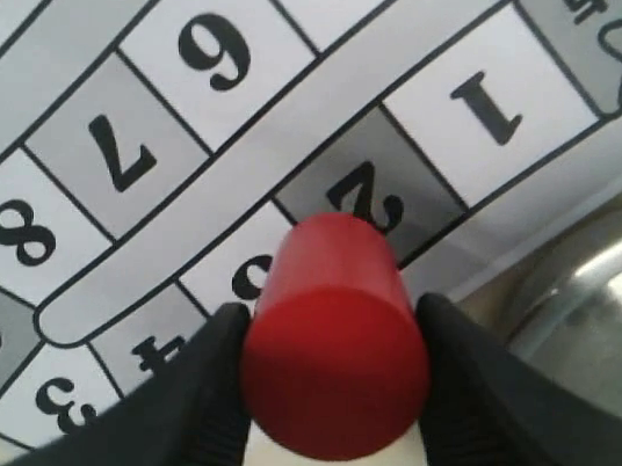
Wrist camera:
farther object (pixel (378,135) | pixel (357,451)): pixel (378,135)
camera proximity pixel (392,441) vs pixel (130,72): pixel (392,441)
the game board at (115,57) depth from viewpoint: 0.176 metres
pixel (59,166) depth value: 0.187 metres
depth at pixel (81,314): 0.202 metres
